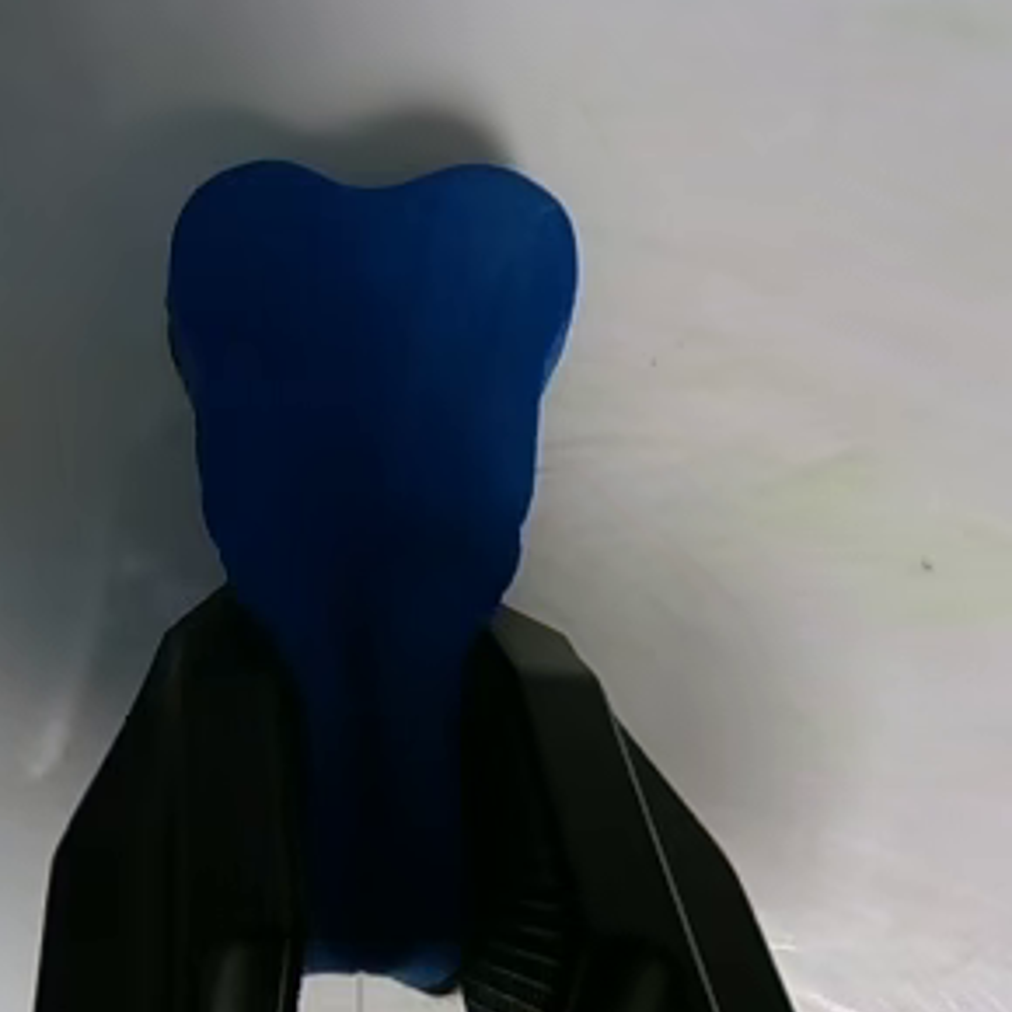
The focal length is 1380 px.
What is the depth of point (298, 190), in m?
0.123
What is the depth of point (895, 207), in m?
0.142
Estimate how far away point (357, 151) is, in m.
0.143
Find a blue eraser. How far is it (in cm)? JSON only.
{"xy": [368, 336], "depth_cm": 12.2}
